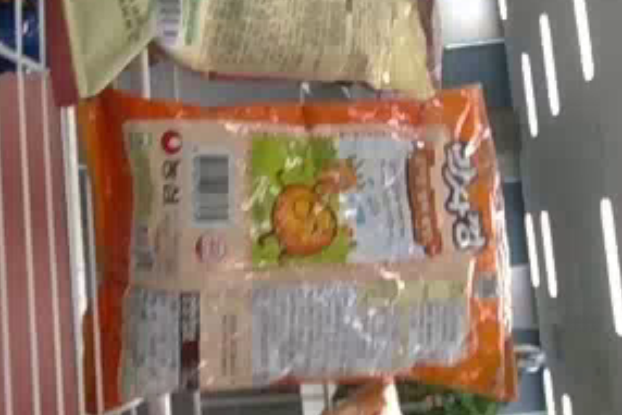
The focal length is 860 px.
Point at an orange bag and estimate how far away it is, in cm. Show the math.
Pixel: (290, 244)
Opposite edges: (99, 251), (506, 240)
Apparent size = √((506 - 99)² + (251 - 240)²) = 407 px
Physical size ≈ 21.1 cm
Depth = focal length · physical size / apparent size = 860 · 21.1 / 407 = 44.6 cm
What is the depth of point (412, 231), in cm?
43.2
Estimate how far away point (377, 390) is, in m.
0.46
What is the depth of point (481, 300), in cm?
44.6
